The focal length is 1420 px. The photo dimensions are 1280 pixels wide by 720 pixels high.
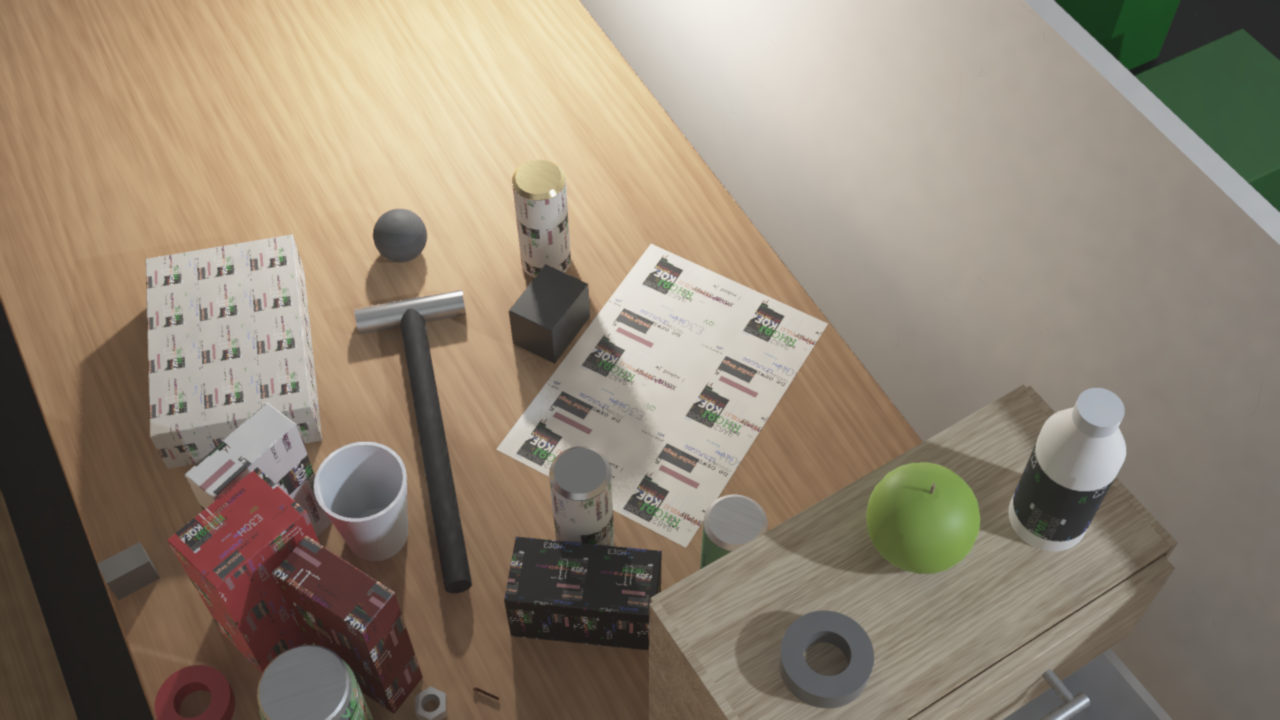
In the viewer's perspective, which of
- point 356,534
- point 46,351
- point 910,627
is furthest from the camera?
point 46,351

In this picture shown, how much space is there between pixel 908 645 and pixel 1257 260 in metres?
0.36

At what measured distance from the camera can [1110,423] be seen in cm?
89.7

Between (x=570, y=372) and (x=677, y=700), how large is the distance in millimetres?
455

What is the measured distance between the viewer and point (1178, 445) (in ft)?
3.75

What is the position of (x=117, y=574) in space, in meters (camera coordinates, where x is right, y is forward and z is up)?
(-0.463, 1.254, -0.190)

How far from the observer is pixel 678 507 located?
1.33m

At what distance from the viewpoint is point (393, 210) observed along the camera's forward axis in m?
1.47

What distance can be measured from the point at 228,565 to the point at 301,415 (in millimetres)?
256

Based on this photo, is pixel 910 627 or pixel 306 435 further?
pixel 306 435

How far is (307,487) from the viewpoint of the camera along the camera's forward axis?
1.25m

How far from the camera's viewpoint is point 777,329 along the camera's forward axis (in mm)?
1447

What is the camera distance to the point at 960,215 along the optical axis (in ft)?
4.26

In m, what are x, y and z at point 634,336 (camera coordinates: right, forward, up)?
(-0.006, 1.443, 0.024)

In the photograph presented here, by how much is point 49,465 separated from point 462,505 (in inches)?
47.56

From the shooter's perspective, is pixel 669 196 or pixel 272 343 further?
pixel 669 196

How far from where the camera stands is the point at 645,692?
4.021 ft

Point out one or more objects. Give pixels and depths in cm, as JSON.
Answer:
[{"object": "bottle", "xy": [1069, 472], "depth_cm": 92.5}]
